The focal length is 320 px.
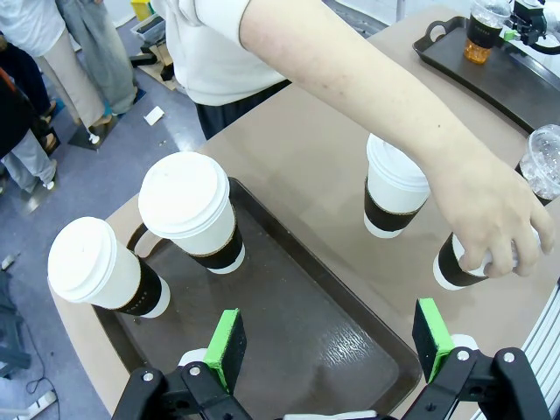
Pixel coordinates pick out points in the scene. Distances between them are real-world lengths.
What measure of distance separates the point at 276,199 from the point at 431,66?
45.1 cm

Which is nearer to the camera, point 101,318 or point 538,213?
point 538,213

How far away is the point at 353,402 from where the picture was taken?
0.330m

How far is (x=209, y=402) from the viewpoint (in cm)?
7.6

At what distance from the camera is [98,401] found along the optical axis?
3.636ft

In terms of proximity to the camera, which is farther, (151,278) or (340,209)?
(340,209)

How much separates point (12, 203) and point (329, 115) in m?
2.356

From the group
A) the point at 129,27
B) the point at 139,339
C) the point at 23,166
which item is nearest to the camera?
the point at 139,339

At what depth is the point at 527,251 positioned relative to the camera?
0.224 metres

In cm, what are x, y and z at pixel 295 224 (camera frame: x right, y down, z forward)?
(2.2, 1.4, 44.8)

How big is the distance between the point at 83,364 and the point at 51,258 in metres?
0.224

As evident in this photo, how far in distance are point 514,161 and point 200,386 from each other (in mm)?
596

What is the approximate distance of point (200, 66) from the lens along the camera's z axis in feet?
1.940

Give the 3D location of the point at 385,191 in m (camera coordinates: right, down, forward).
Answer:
(0.107, -0.024, 0.309)

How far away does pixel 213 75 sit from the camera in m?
0.615

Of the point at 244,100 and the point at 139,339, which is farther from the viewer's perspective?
the point at 244,100

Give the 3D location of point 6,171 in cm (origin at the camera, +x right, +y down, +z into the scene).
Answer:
(-220.0, -35.2, 185.2)

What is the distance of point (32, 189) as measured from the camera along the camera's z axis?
173.6cm

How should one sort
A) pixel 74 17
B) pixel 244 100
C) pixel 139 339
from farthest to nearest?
pixel 74 17, pixel 244 100, pixel 139 339

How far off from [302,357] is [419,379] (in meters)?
0.146

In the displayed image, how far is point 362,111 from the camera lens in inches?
9.92

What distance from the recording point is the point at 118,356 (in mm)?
355

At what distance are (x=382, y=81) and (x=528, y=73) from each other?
2.140 feet
